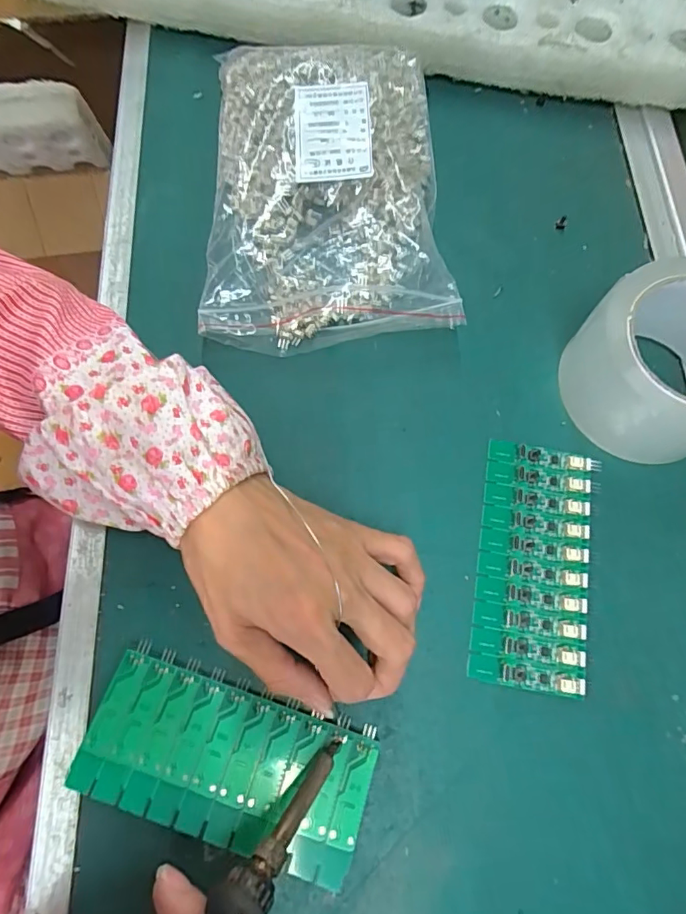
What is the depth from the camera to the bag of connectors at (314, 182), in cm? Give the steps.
Edge pixels: (330, 45), (330, 346)
Real size across the line of sight ~ 20.5 cm
Apparent size = 346 - 45 = 301 px
Focal length ~ 490 px
Depth = focal length * real size / apparent size = 490 * 20.5 / 301 = 33.4 cm
